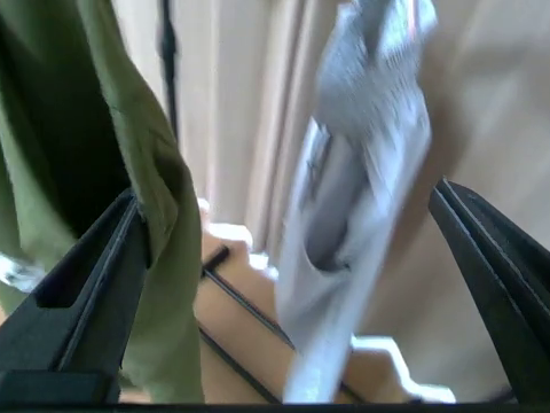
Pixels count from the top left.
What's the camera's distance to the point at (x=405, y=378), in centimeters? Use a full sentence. From where the picture was taken, the point at (x=405, y=378) is about 105.9 cm away.
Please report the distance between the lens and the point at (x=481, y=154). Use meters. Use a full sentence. Relative to the camera, the point at (x=481, y=154) sits at a depth of 0.653 m.
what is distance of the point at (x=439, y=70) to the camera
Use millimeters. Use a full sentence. The depth of the point at (x=439, y=70) is 607 mm.
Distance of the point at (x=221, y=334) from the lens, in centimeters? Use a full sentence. The distance between the lens and the point at (x=221, y=334) is 110.1 cm.
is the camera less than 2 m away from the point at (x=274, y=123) Yes.
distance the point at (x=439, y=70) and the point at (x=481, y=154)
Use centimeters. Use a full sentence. The distance of the point at (x=439, y=70) from the point at (x=481, y=154) is about 16.8 cm.
